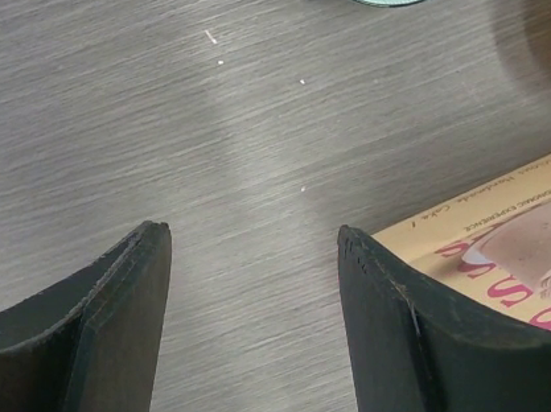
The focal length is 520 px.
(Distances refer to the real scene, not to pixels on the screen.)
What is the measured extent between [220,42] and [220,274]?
0.159m

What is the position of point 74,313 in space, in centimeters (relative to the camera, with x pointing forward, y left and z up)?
(8.3, 3.2, -1.7)

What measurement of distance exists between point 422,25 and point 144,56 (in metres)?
0.185

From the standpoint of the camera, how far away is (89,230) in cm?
35.5

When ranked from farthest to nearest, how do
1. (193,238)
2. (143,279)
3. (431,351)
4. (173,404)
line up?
1. (173,404)
2. (193,238)
3. (143,279)
4. (431,351)

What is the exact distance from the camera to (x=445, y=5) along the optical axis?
33.9 cm

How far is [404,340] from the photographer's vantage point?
8.4 cm

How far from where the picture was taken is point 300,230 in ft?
1.200

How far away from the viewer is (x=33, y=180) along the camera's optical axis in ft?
1.131

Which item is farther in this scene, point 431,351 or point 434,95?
point 434,95

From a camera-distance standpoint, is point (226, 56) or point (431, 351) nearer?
point (431, 351)

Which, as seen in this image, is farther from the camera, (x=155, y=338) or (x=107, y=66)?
(x=107, y=66)

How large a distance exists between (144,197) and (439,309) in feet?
0.956

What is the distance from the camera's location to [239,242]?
365mm

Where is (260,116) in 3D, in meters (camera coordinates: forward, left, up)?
(0.346, 0.010, 0.060)

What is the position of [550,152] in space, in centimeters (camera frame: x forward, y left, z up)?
(36.8, -19.5, 3.8)

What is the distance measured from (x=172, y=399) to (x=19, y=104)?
0.234 metres

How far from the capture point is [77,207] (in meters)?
0.351

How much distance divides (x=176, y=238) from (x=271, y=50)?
0.143m

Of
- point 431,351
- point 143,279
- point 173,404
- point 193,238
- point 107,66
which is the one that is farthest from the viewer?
point 173,404

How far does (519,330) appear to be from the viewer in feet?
0.251

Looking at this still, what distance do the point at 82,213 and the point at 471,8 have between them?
0.973 feet

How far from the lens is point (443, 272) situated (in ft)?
0.935
